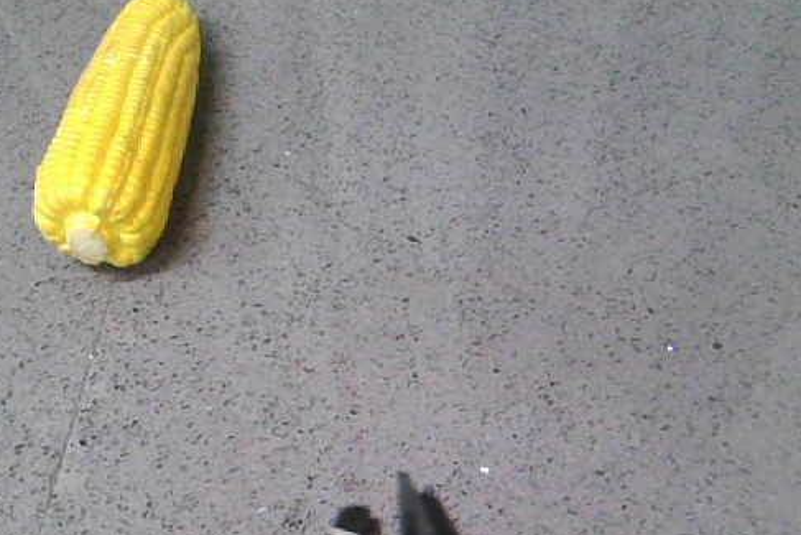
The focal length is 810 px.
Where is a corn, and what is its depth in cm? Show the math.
Location: (107, 175)
Edges: (66, 107), (185, 137)
Span in pixels = √((185 - 66)² + (137 - 107)²) = 123 px
Physical span ≈ 4.9 cm
Distance = focal length · physical span / span in pixels = 810 · 4.9 / 123 = 32.3 cm
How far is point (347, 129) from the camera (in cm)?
38.7
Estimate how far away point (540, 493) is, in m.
0.270
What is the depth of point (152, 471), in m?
0.281
